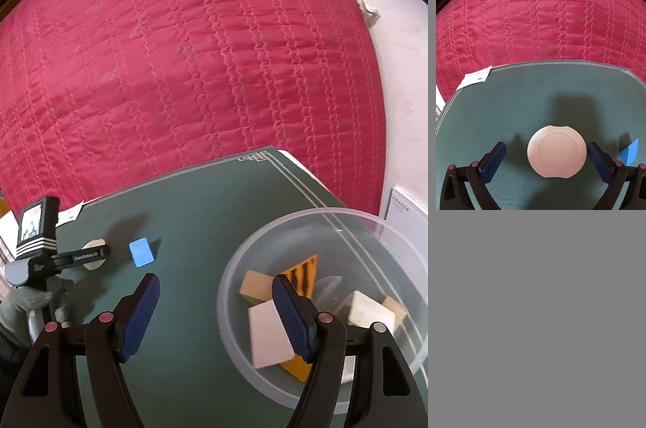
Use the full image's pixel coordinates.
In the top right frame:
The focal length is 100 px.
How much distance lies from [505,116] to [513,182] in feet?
0.338

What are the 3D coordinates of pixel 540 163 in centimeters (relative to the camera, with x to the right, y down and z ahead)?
(-0.1, 5.5, 8.2)

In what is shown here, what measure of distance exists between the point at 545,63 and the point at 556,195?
34.3 cm

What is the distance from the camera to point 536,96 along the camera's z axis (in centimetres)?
19.1

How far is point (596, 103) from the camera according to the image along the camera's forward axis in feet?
0.545

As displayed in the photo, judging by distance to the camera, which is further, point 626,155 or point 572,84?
point 572,84

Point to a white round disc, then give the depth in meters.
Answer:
(557, 151), 0.088 meters

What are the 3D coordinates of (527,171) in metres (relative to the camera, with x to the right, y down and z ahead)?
(-0.016, 0.075, 0.093)

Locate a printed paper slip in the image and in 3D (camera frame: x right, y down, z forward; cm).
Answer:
(473,77), at (-24.7, -10.4, 29.5)

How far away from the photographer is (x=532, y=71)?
0.907ft

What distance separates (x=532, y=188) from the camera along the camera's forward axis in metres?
0.078

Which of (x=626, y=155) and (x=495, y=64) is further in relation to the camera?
(x=495, y=64)

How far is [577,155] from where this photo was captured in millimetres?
83

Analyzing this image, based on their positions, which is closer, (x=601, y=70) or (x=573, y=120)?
(x=573, y=120)

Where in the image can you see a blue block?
[629,151]

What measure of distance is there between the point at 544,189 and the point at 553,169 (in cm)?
3.1

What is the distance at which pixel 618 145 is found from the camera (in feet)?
0.332

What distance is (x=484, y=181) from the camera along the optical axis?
0.050 meters

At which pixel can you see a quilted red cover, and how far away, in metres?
[546,32], 0.292 metres

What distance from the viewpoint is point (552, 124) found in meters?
0.141

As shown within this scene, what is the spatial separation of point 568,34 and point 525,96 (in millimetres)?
295
